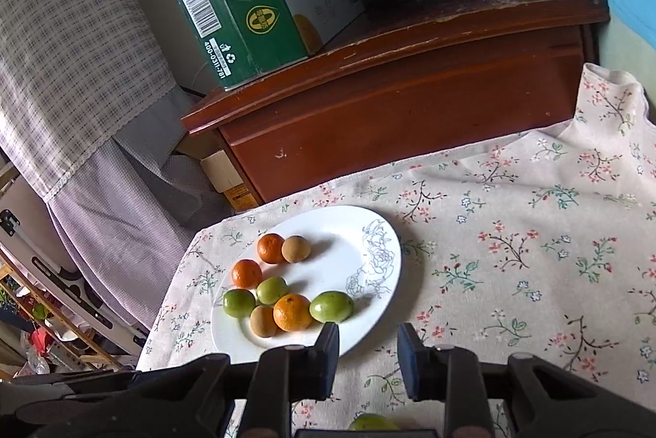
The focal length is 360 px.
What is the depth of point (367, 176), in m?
0.432
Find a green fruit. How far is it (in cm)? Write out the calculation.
Pixel: (333, 306)
Edges: (310, 306), (353, 306)
Size in the image = 353 - 310 = 43 px
True size ~ 3.7 cm
Distance from the camera = focal length * true size / size in the image = 360 * 3.7 / 43 = 31.0 cm
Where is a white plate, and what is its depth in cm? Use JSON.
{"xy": [355, 258], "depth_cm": 35.1}
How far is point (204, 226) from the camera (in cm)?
65.3
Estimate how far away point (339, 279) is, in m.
0.339
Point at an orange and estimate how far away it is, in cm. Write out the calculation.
Pixel: (290, 310)
Edges: (288, 294), (295, 331)
Size in the image = sqrt((295 - 288)**2 + (331 - 294)**2) = 38 px
True size ~ 3.2 cm
Distance from the camera = focal length * true size / size in the image = 360 * 3.2 / 38 = 30.3 cm
